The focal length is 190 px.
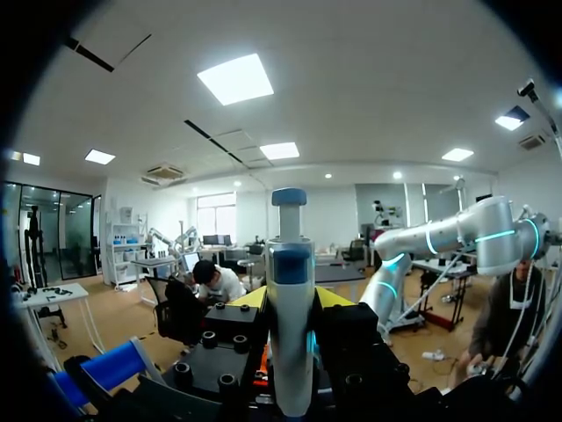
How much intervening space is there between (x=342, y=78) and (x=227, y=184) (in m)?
3.976

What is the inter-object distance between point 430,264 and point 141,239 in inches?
234.93

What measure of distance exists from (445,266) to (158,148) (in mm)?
4445

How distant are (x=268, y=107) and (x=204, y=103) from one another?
74.5cm

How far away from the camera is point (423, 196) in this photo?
16.160 feet

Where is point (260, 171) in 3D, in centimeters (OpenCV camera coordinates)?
(-65.1, -106.1, 396.7)

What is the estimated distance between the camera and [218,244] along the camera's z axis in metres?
5.508

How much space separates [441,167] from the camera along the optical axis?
325.5cm

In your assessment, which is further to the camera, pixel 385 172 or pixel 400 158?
pixel 385 172

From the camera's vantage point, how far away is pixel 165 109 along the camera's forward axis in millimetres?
1494

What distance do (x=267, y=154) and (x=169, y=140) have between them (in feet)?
5.696

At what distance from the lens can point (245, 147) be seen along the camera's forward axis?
2872 millimetres

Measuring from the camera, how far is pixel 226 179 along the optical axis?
14.104 ft

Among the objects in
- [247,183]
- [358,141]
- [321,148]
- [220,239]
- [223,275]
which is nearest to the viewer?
[223,275]

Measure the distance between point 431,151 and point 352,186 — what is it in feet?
9.076

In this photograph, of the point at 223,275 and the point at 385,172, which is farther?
the point at 385,172

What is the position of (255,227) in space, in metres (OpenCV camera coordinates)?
(-1.010, 0.208, 5.477)

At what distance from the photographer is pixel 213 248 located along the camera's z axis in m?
5.376

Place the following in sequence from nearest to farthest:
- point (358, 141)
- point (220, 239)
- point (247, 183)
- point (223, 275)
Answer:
point (223, 275)
point (358, 141)
point (247, 183)
point (220, 239)

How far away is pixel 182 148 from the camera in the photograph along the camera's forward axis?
2541 millimetres

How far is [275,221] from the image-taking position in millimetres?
5415

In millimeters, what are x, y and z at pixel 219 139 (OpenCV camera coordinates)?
(-1072, -1223, 2489)
